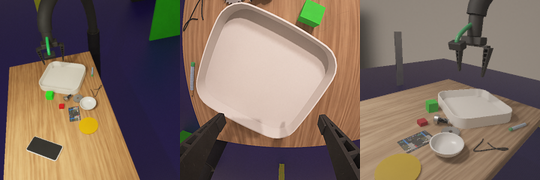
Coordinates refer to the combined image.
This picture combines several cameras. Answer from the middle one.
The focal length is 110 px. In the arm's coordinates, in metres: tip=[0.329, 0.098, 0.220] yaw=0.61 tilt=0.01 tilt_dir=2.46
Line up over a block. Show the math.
Block: at (311, 13)
Spot straight below the gripper: (275, 81)
Offset right in the image ~ 0.059 m
Offset up in the image ~ 0.121 m
Image right, in the arm's axes = (cos(yaw), sin(yaw)) = (cos(0.61), sin(0.61)) = (0.820, 0.573)
Image up, in the arm's axes = (-sin(yaw), cos(yaw)) = (-0.573, 0.820)
Move = offset right * image right + offset up * image up = 0.059 * (0.820, 0.573) + 0.121 * (-0.573, 0.820) = (-0.021, 0.133) m
Target = tip + move = (0.329, 0.098) + (-0.021, 0.133) = (0.308, 0.231) m
Distance to move = sqrt((-0.021)**2 + 0.133**2) = 0.135 m
Lined up to begin with (within 0.02 m)? 0.135 >= 0.02, so no
